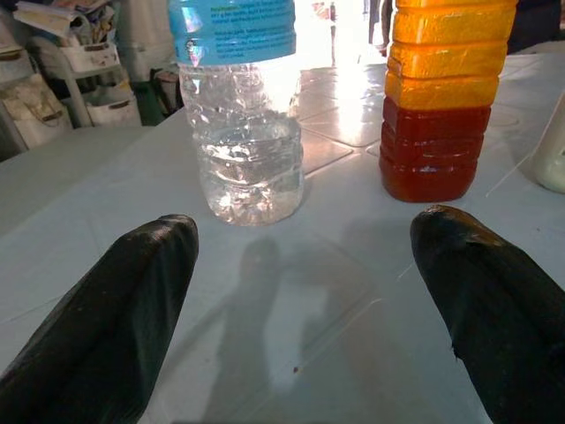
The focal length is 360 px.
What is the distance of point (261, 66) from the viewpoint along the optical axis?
17.2 centimetres

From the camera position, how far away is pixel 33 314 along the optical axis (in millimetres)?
177

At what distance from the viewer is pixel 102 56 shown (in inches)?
49.31

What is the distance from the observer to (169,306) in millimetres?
81

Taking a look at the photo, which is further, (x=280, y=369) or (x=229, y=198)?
(x=229, y=198)

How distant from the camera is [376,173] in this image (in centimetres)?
27.9

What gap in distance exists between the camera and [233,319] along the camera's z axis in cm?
16.4

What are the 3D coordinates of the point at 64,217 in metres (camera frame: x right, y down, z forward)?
(-0.160, 0.005, 0.259)

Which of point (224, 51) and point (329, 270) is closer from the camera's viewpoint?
point (224, 51)

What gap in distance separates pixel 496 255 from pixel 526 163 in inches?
9.93

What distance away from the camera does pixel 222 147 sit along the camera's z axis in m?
0.191

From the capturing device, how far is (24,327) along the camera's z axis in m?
0.170

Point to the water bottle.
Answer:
[243, 132]

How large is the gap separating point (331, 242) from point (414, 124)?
8.2 centimetres

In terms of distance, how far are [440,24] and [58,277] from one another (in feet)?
0.794

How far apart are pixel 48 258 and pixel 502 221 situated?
0.274 m

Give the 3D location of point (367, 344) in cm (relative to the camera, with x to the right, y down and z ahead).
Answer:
(3.4, 5.4, 14.7)

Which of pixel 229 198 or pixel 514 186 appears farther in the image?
pixel 514 186
